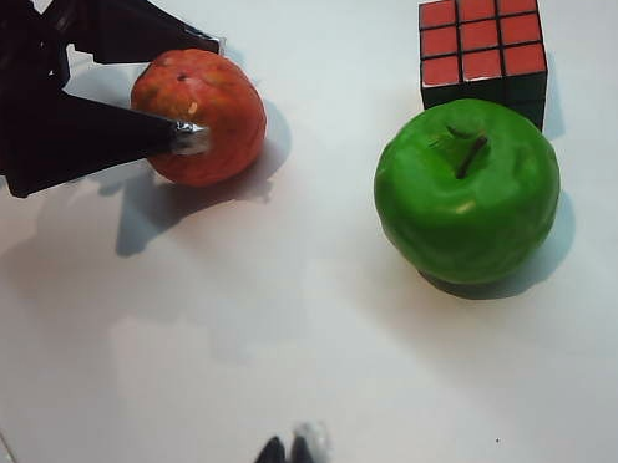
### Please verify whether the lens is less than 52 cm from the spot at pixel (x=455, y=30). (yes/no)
Yes.

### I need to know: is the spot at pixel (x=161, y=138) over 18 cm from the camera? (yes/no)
Yes.

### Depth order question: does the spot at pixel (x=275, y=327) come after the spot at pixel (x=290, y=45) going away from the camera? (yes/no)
No.

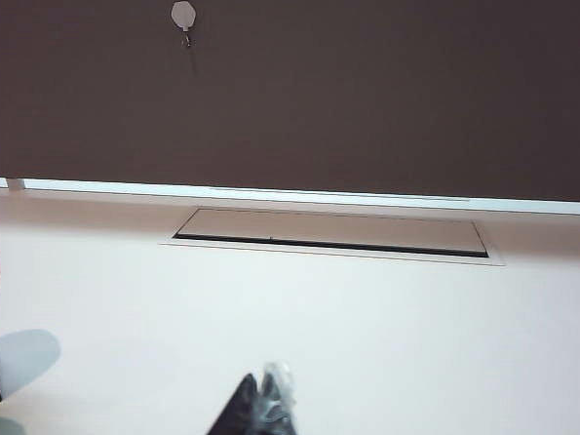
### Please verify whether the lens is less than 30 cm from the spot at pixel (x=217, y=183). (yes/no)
No.

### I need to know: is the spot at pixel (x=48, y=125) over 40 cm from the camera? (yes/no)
Yes.

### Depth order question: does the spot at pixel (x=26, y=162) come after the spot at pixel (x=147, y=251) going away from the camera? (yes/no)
Yes.

